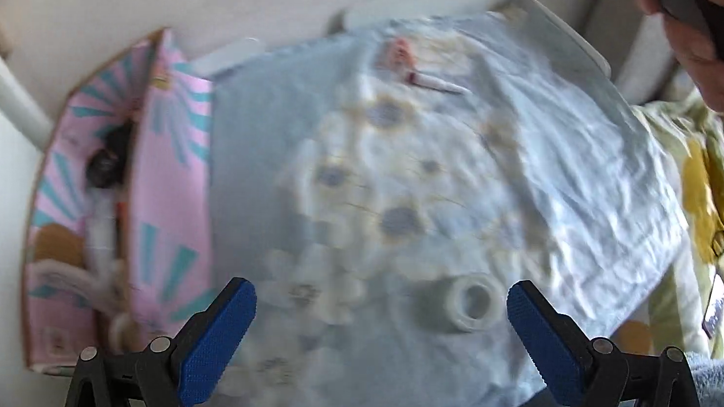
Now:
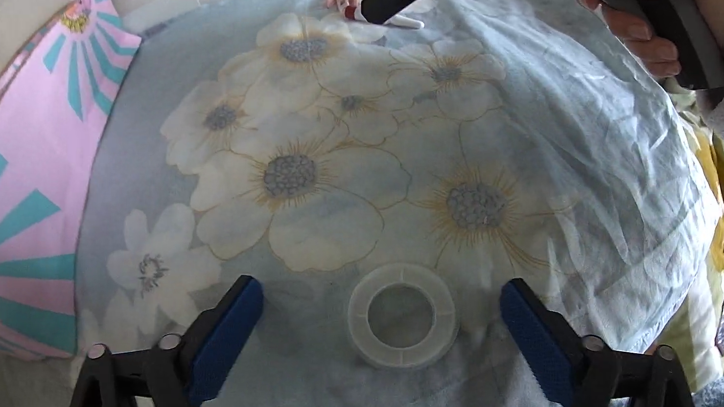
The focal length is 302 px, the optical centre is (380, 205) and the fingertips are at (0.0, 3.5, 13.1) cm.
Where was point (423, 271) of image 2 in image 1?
[485, 277]
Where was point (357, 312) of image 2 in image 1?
[451, 303]
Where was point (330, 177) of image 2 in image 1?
[426, 223]
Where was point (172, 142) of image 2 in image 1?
[294, 195]
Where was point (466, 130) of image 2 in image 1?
[504, 184]
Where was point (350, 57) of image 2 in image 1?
[420, 126]
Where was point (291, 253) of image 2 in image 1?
[408, 272]
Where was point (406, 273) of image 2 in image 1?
[476, 279]
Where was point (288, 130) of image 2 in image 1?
[390, 188]
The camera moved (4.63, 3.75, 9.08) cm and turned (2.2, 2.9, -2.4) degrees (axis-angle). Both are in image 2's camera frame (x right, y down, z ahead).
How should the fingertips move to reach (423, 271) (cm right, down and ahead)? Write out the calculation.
Match in image 1: (485, 277)
Lens distortion: too large to triangulate
Depth by eye: about 11.9 cm
Right of the camera = (x - centre x) * depth / focal length = (423 - 380) * 11.9 / 302 = 1.7 cm
Down from the camera = (y - centre y) * depth / focal length = (271 - 205) * 11.9 / 302 = 2.6 cm
Offset = (right, down, depth) - fingertips = (1.7, 2.6, 11.9) - (0.0, 3.5, 13.1) = (1.7, -0.9, -1.2) cm
Between the fingers? maybe
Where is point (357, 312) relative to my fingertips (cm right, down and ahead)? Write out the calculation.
Match in image 1: (451, 303)
Lens distortion: too large to triangulate
Depth by eye: about 11.1 cm
Right of the camera: about -0.9 cm
Down from the camera: about 4.2 cm
Offset = (right, down, depth) - fingertips = (-0.9, 4.2, 11.1) - (0.0, 3.5, 13.1) = (-0.9, 0.7, -2.0) cm
Between the fingers? yes
